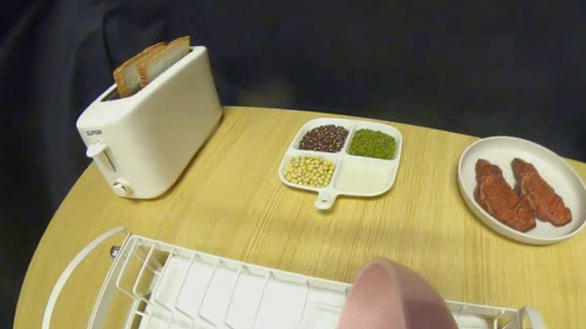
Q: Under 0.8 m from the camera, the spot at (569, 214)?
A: Yes
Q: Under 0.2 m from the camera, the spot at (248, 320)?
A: No
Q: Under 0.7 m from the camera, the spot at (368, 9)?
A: Yes
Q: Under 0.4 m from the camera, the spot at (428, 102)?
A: No
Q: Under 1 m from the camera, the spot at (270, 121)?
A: Yes
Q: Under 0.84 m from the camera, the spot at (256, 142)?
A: Yes
